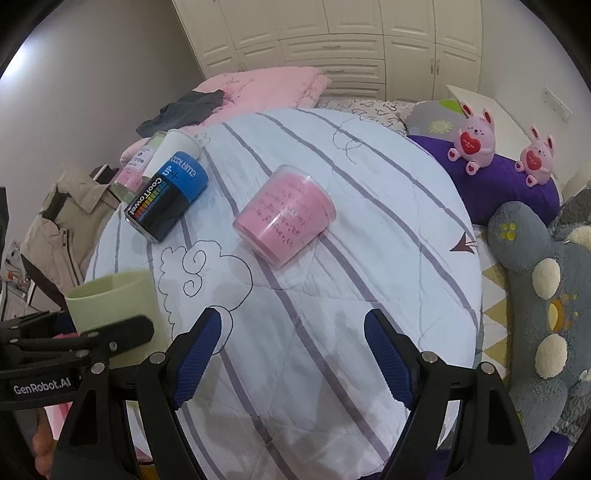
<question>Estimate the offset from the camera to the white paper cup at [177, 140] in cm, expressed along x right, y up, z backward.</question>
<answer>(-17.0, 16.7, -27.9)</answer>
